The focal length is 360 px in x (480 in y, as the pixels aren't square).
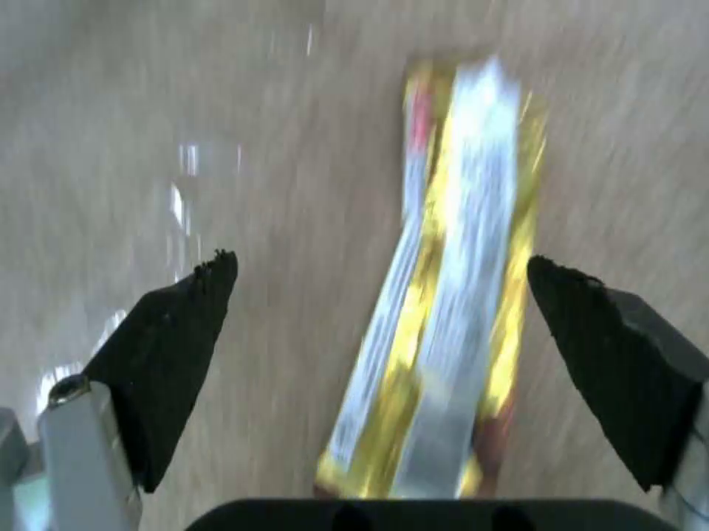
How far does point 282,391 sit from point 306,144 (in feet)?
0.414

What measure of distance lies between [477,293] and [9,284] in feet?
0.939

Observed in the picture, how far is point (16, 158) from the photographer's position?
0.857 feet

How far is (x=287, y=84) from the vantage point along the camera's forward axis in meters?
0.266

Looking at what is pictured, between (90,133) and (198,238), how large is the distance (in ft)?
0.391

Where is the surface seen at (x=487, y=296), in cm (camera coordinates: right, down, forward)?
(6.7, 1.1, 18.0)

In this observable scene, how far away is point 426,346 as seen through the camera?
6.94 inches

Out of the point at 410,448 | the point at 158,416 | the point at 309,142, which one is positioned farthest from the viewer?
the point at 309,142

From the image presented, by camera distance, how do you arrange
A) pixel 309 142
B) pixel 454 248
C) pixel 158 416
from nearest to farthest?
pixel 158 416
pixel 454 248
pixel 309 142

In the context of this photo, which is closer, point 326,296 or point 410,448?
point 410,448

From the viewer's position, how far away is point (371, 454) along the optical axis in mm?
166

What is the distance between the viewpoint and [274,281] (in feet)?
0.706

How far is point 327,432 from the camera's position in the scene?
184 mm

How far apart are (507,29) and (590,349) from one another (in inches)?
9.42

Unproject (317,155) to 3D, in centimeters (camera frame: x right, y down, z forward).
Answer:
(-2.5, -5.6, 24.3)

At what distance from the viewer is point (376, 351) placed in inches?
7.25

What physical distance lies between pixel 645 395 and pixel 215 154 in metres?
0.250

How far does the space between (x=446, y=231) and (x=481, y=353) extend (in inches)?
2.02

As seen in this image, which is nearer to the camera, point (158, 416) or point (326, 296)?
point (158, 416)

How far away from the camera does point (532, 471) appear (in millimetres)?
170

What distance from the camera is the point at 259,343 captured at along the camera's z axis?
0.203 meters

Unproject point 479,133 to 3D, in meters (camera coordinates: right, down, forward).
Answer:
(0.071, -0.057, 0.203)

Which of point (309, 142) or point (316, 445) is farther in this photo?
point (309, 142)
